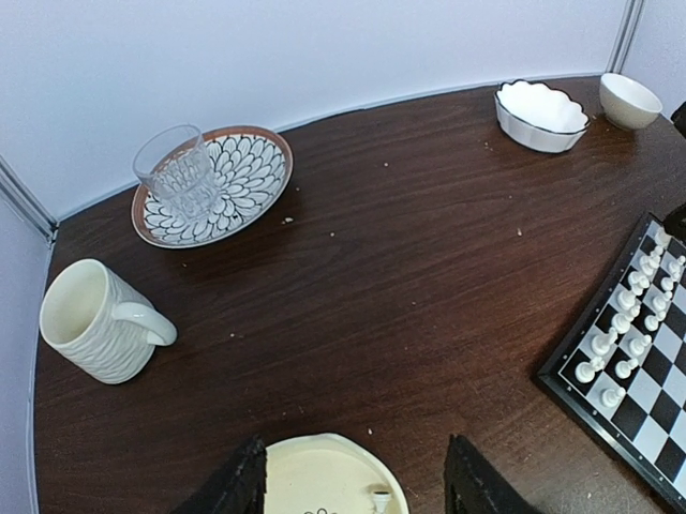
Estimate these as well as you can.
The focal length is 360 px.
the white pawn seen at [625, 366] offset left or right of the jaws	23.4 cm to the right
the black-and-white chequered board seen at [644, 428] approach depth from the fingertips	8.0 cm
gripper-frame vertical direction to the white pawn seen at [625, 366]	Down
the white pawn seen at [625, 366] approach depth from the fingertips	12.6 cm
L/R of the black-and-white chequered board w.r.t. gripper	Right
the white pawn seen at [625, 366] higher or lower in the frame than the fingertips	Higher
